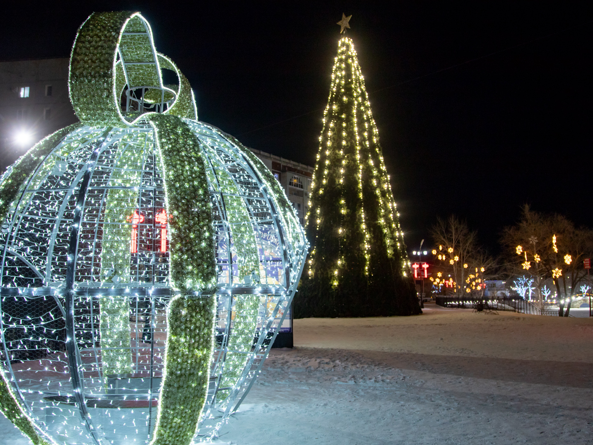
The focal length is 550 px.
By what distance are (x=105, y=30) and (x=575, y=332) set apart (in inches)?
656

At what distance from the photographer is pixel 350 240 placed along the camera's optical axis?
2124 cm

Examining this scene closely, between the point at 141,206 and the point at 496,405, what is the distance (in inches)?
196

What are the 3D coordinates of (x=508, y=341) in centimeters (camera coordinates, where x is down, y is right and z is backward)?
(313, 559, -1453)

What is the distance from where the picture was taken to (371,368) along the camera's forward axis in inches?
388

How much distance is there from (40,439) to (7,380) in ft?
1.99

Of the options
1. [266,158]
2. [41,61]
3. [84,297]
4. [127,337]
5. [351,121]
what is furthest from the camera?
[266,158]

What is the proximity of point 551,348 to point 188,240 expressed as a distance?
11.2 meters

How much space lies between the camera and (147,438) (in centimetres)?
491

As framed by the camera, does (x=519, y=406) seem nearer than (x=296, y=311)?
Yes

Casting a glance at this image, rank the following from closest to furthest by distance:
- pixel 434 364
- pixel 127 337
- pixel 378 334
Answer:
1. pixel 127 337
2. pixel 434 364
3. pixel 378 334

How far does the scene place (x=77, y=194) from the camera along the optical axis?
5.26 m

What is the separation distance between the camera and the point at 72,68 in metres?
4.86

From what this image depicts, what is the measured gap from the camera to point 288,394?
7.59m

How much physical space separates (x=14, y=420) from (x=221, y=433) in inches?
74.6

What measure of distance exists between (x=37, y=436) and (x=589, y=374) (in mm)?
8331

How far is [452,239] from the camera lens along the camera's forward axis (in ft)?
167

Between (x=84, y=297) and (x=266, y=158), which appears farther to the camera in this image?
(x=266, y=158)

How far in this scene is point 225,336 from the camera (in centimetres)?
502

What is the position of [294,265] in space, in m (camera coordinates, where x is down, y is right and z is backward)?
(0.44, -0.02, -5.63)

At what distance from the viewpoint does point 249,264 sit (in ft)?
22.0

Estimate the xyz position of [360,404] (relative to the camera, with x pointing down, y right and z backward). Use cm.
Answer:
(231, 81, -699)

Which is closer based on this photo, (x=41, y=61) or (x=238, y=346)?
(x=238, y=346)
